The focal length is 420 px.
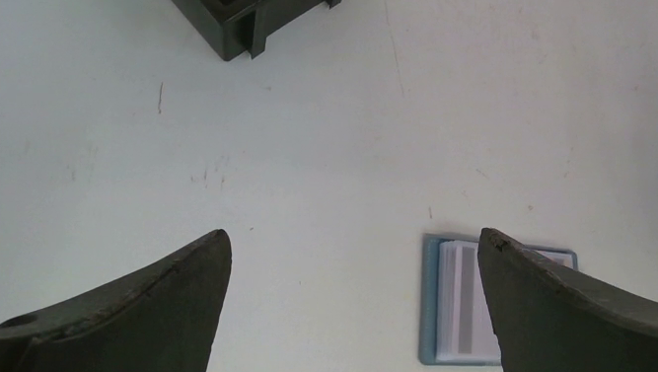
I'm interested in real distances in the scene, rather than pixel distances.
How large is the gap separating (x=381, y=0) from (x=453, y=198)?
20.1 cm

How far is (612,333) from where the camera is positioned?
68 mm

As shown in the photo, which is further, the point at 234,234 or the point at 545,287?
the point at 234,234

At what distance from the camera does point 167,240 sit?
318mm

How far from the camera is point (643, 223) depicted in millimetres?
415

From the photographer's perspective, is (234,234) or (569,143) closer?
(234,234)

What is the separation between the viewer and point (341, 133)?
36.6 cm

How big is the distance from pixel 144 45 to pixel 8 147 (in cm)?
12.0

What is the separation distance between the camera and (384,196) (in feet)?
1.186

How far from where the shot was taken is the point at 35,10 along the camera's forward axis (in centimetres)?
33.4

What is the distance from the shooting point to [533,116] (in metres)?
0.414

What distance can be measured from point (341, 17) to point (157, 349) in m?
0.354

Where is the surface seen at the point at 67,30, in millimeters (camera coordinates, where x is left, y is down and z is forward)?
(199, -119, 336)

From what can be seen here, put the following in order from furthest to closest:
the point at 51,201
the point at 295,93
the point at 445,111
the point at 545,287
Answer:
1. the point at 445,111
2. the point at 295,93
3. the point at 51,201
4. the point at 545,287

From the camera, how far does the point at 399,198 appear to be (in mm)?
363

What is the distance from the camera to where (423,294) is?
34.8 centimetres

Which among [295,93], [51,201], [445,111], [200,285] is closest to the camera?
[200,285]

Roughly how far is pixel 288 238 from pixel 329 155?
0.254ft

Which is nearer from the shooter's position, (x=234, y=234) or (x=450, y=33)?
(x=234, y=234)

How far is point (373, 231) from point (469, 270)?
0.087m

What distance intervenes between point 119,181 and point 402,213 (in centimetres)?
22.1

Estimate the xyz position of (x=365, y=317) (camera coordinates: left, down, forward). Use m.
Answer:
(-0.029, 0.105, 0.336)

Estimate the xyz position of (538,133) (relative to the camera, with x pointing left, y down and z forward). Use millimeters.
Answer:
(-209, -52, 410)
